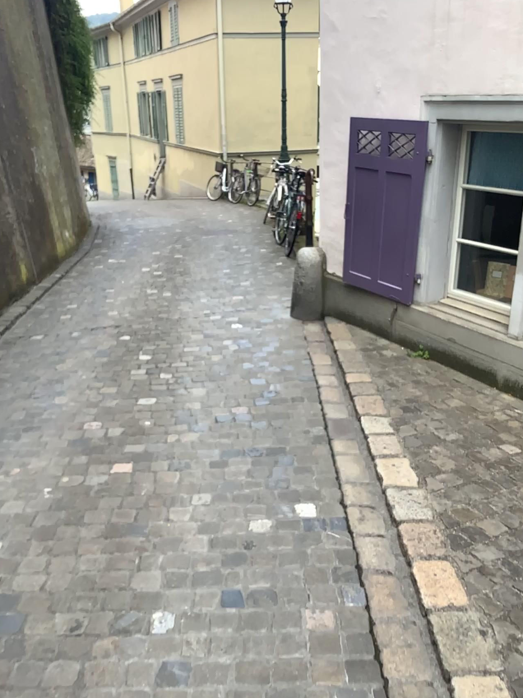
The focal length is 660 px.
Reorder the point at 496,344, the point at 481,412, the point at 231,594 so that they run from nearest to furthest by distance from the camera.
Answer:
the point at 231,594, the point at 481,412, the point at 496,344

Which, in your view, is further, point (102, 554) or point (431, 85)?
point (431, 85)

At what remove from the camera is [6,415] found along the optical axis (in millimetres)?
3694

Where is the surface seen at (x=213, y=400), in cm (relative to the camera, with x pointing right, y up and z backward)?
(-28, -29, -380)

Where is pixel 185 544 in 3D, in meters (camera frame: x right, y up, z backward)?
(-0.28, -0.73, -2.47)

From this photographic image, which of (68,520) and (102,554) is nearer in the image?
(102,554)

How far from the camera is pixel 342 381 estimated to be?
3954 mm

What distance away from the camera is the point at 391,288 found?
445cm

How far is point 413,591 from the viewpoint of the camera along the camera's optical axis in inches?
86.3

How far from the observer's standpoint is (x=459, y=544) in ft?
7.83

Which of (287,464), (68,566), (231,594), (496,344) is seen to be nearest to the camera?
(231,594)

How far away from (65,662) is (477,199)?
11.1ft

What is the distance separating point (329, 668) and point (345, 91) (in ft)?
12.6

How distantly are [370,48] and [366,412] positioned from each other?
241 cm

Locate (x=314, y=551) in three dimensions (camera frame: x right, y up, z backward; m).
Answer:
(0.19, -0.74, -2.43)

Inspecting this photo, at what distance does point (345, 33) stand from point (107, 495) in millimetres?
3471

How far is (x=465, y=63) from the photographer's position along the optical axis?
141 inches

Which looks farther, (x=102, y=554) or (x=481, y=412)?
(x=481, y=412)

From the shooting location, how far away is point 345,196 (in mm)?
4656

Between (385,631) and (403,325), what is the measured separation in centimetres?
267

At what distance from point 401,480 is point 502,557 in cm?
58

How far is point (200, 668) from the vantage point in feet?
6.26

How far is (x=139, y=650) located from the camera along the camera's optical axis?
6.48 ft
